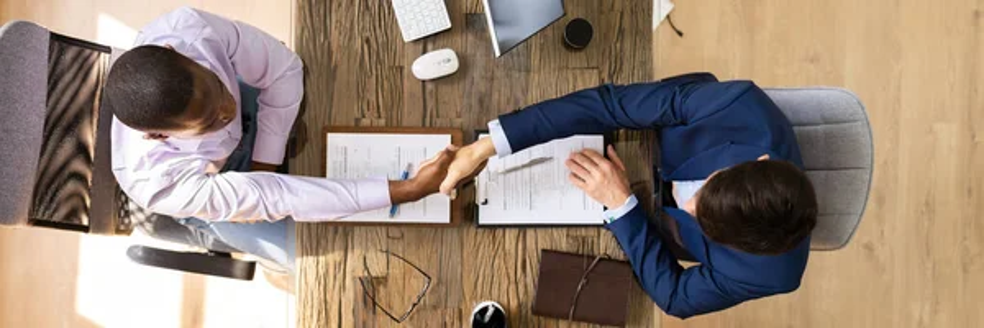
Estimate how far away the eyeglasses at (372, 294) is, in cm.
150.5
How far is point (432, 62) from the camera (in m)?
1.52
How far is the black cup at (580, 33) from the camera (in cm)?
155.1
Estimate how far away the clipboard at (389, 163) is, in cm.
152.0
